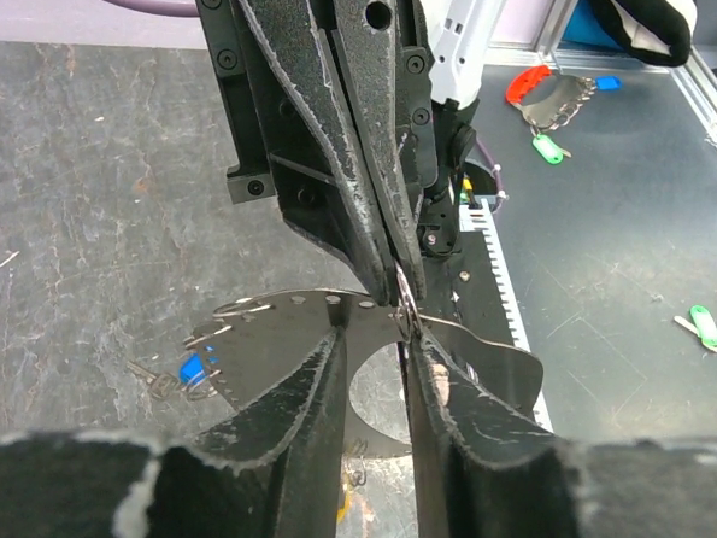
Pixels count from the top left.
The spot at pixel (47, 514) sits 3.1cm from the camera.
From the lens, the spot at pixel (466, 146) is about 51.0cm away.
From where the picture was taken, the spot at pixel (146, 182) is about 59.2cm away.
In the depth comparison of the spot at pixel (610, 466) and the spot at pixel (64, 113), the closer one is the spot at pixel (610, 466).
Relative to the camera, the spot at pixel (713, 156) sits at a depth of 71.4cm.
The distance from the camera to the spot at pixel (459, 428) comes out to 7.9cm.
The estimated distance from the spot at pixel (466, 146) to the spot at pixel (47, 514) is 51.3cm.
